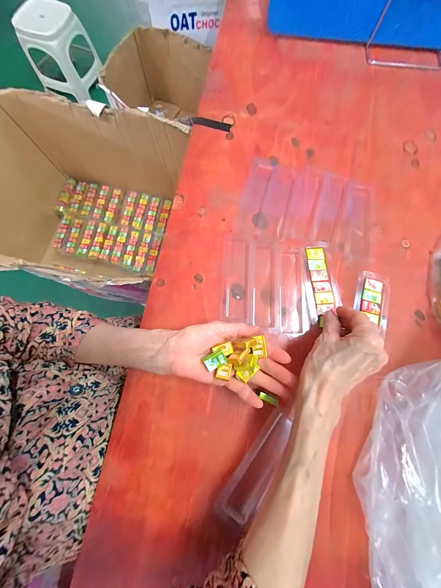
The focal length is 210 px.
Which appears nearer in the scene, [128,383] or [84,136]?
[128,383]

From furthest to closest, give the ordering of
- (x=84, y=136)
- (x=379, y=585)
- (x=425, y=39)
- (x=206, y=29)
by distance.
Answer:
(x=206, y=29)
(x=84, y=136)
(x=425, y=39)
(x=379, y=585)

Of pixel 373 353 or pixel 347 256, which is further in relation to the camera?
pixel 347 256

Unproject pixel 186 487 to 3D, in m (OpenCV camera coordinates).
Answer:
(-0.041, 0.234, 0.257)

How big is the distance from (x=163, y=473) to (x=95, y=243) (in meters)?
0.658

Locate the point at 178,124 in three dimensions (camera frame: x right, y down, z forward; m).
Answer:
(-0.092, -0.369, 0.460)

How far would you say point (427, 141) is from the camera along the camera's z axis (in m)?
0.386

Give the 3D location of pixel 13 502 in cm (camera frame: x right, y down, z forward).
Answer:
(-20.2, 20.4, 20.7)

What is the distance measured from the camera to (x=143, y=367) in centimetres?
26.1

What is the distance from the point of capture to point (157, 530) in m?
0.245

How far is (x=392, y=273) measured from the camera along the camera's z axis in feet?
1.060

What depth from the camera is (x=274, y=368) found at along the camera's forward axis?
0.826 feet

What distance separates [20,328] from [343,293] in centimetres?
43.8

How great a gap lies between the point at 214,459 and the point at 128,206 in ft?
2.454

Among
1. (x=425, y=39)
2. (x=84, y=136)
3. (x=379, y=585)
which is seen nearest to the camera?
(x=379, y=585)

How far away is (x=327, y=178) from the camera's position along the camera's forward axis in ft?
1.206

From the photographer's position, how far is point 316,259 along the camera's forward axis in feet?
1.044

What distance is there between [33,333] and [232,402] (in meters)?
0.272

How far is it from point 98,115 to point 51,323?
533 mm

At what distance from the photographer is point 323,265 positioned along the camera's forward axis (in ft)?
1.036

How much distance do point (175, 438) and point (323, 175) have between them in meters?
0.468

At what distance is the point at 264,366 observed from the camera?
0.258m

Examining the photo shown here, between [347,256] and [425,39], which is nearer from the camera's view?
[347,256]
